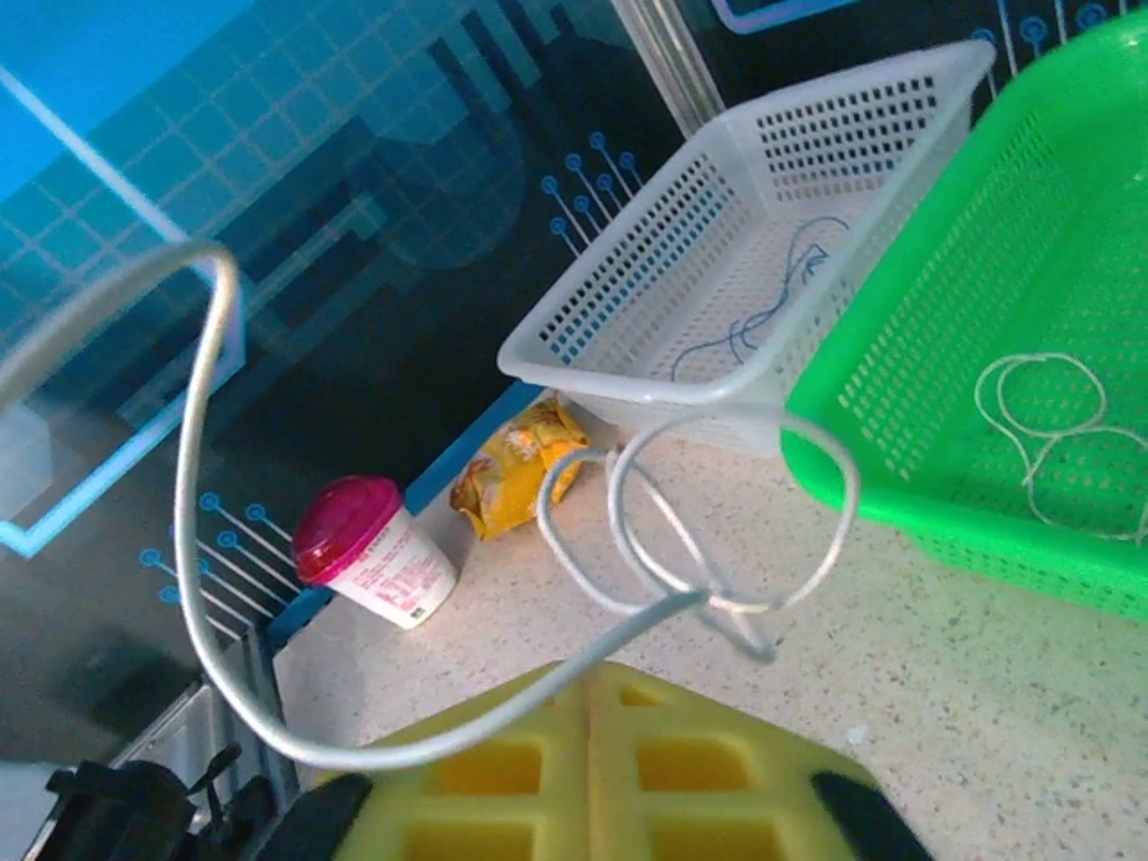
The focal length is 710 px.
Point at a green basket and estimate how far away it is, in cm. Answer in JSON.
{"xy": [933, 341], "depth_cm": 38.3}
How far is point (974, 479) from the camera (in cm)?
36.6
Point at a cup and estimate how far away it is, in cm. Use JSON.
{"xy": [377, 547], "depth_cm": 50.9}
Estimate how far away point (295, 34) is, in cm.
59.5
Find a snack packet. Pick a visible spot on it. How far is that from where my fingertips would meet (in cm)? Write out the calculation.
Where the fingertips would meet: pixel (587, 698), depth ~ 9.3 cm
Snack packet: pixel (517, 463), depth ~ 55.1 cm
Forward = object depth - fingertip depth = 55.1 - 9.3 = 45.8 cm
Right of the fingertips ~ -4.8 cm
Down from the fingertips ~ -1.4 cm
Total distance = sqrt(forward**2 + right**2 + down**2) = sqrt(45.8**2 + (-4.8)**2 + (-1.4)**2) = 46.1 cm
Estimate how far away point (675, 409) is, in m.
0.45
